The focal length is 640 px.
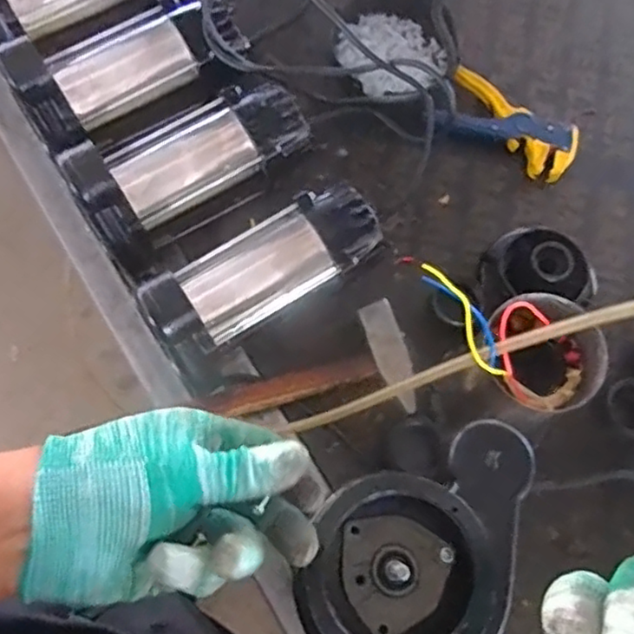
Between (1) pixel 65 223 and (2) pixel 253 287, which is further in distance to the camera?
(1) pixel 65 223

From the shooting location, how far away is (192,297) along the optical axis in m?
0.57

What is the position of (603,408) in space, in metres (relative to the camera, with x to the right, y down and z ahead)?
(0.274, 0.087, 0.606)

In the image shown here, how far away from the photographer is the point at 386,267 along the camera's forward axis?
66.8cm

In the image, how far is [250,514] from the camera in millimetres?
320

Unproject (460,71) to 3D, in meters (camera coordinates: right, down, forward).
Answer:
(0.163, -0.277, 0.723)

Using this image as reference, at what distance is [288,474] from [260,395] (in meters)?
0.30

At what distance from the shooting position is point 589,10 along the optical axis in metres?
0.78

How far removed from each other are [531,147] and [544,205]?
0.209 ft

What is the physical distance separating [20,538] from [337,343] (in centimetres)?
41.1

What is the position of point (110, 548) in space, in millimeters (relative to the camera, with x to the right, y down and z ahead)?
(-90, 102, 278)

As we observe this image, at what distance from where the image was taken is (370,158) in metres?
0.71

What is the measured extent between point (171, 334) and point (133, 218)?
5.60 inches

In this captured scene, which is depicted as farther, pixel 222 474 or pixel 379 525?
pixel 379 525

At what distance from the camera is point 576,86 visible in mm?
751

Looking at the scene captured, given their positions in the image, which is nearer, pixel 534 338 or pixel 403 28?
pixel 534 338

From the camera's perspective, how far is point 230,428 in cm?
33.4

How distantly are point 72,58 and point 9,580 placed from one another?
1.772 feet

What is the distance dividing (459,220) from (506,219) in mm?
53

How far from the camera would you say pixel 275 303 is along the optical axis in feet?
1.92

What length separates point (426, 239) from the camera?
26.88 inches

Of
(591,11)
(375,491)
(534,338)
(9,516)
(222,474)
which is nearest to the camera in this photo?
(9,516)

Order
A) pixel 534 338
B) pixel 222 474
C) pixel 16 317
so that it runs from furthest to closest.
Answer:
pixel 16 317 → pixel 534 338 → pixel 222 474
